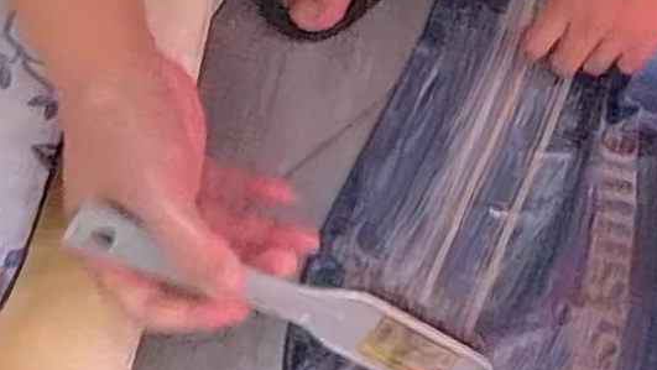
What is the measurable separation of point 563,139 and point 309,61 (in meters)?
0.188

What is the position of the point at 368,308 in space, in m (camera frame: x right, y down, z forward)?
(0.023, 0.064, 0.401)

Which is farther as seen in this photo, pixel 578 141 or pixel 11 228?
pixel 578 141

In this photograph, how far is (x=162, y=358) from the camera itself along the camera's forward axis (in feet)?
1.547

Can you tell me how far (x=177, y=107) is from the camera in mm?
367

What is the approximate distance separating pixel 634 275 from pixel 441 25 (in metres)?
0.222

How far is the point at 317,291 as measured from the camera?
1.298ft

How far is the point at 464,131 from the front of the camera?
0.499m

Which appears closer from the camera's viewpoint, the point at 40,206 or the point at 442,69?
the point at 40,206

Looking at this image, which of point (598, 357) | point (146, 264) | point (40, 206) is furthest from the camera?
point (598, 357)

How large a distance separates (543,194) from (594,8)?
0.414 feet

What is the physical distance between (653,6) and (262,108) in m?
0.270

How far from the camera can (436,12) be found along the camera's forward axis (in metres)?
0.533

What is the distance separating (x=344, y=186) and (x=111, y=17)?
198 millimetres

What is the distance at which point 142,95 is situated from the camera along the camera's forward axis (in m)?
0.348

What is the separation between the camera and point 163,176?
34.1 cm

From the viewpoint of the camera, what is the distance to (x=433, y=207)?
484 millimetres

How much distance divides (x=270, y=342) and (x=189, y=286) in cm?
12.2

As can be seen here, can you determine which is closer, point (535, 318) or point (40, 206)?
point (40, 206)

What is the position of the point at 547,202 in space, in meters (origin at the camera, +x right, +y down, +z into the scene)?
(0.145, 0.012, 0.473)

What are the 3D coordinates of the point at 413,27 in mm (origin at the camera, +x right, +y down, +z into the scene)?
(63, -114, 529)

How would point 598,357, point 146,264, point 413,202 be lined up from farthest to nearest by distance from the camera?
point 413,202 → point 598,357 → point 146,264

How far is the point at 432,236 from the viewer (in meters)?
0.478
